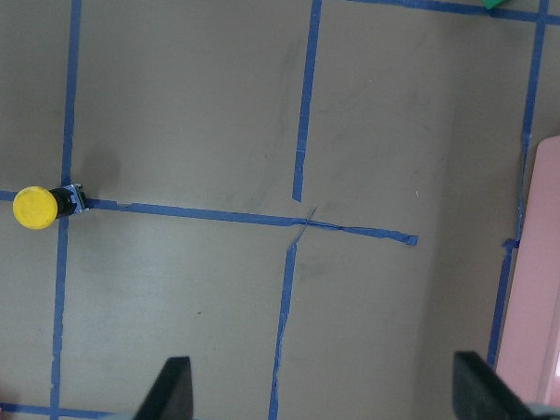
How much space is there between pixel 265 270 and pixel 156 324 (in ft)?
0.439

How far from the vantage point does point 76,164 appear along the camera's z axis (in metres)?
0.453

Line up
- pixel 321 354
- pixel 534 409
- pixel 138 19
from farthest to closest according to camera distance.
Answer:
pixel 321 354 > pixel 138 19 > pixel 534 409

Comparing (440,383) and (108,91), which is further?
(440,383)

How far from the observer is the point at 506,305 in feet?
1.550

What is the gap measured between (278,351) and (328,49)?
328 mm

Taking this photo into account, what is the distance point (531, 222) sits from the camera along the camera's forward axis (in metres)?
0.446

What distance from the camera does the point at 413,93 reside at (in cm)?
44.7

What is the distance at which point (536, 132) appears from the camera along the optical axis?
45.2 cm

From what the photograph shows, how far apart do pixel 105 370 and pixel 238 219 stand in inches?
8.83

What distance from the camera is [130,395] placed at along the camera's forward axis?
0.480 meters

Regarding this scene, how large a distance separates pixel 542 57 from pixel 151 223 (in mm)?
447

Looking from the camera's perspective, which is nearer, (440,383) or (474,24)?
(474,24)

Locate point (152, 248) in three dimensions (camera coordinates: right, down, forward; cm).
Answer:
(-13.6, 4.1, 46.3)

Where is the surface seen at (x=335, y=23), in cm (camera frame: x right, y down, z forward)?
(5.6, -19.1, 43.9)

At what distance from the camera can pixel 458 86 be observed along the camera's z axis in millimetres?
447

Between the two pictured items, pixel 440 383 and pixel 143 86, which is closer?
pixel 143 86

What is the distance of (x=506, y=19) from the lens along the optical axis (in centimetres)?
44.0

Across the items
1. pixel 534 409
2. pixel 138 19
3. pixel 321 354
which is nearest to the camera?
pixel 534 409

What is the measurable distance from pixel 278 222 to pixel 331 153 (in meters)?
0.092

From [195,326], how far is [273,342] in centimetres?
8.7

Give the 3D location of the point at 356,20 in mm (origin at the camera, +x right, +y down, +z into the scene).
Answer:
(78, -194, 439)

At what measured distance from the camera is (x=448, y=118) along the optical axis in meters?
0.450
